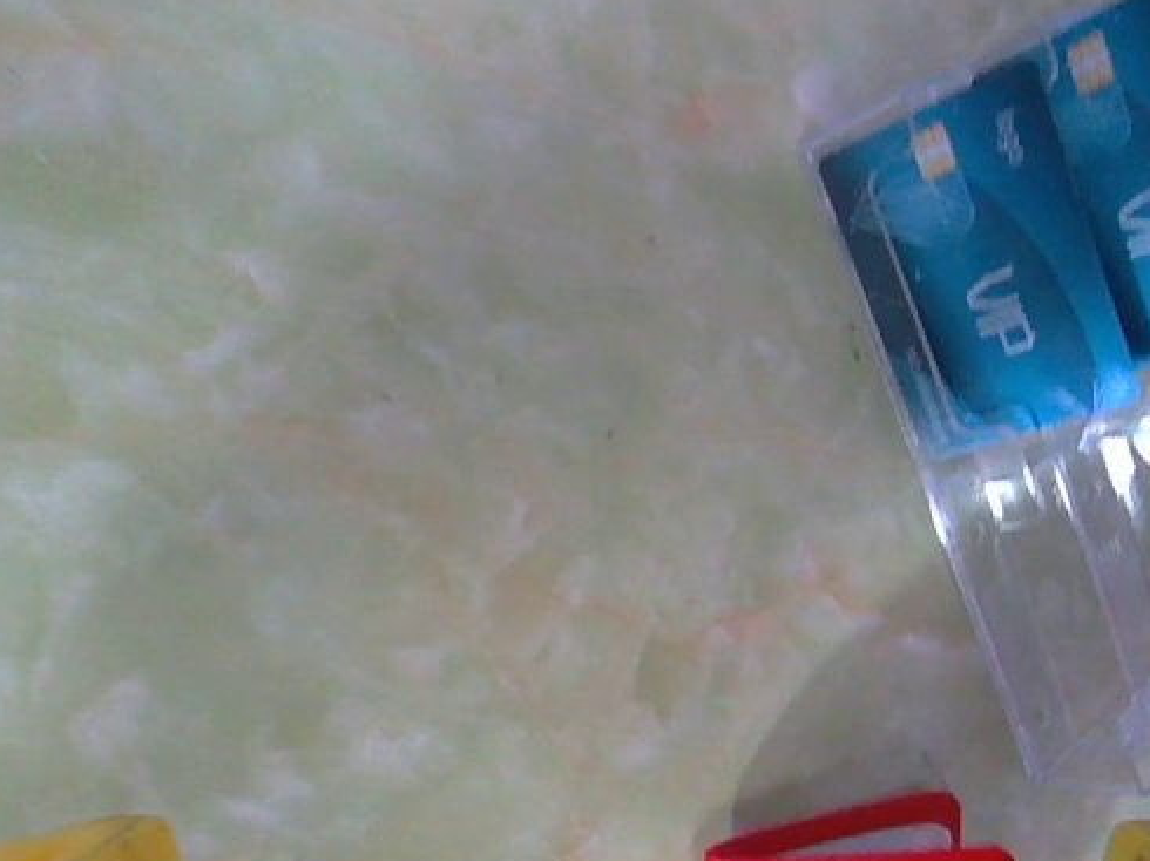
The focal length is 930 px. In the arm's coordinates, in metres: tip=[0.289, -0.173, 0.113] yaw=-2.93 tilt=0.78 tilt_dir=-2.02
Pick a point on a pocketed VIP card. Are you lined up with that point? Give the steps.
Pocketed VIP card: at (958, 209)
Spot straight below the gripper: (377, 704)
Offset right in the picture ≈ 0.132 m
Offset up in the picture ≈ 0.117 m
Picture right, in the arm's axes = (cos(yaw), sin(yaw)) = (cos(-2.93), sin(-2.93)) = (-0.978, -0.210)
Picture up, in the arm's axes = (-sin(yaw), cos(yaw)) = (0.210, -0.978)
Move = offset right * picture right + offset up * picture up = 0.132 * (-0.978, -0.210) + 0.117 * (0.210, -0.978) = (-0.105, -0.142) m
Goal = tip + move = (0.289, -0.173) + (-0.105, -0.142) = (0.184, -0.315) m
Distance to move = sqrt((-0.105)^2 + (-0.142)^2) = 0.177 m
Lined up (within 0.02 m)? 0.177 >= 0.02, so no
